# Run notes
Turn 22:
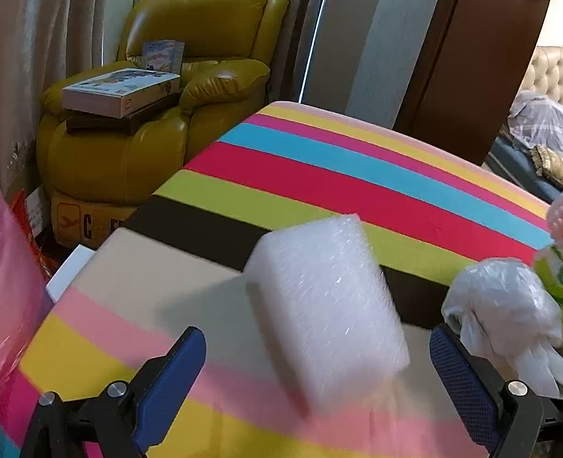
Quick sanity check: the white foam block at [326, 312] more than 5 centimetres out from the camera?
Yes.
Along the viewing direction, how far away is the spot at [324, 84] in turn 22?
128.3 centimetres.
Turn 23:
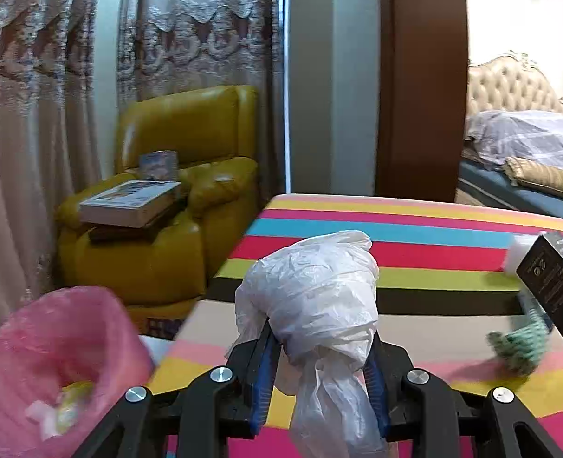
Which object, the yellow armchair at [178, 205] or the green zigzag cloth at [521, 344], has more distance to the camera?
The yellow armchair.
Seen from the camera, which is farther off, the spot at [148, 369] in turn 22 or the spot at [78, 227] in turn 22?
The spot at [78, 227] in turn 22.
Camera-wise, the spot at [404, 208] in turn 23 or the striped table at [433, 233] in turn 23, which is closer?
The striped table at [433, 233] in turn 23.
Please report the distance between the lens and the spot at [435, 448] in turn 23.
4.4 centimetres.
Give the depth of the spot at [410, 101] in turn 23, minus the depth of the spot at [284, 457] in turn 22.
55.2 centimetres.
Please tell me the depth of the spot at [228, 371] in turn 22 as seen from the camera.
12.9 centimetres.
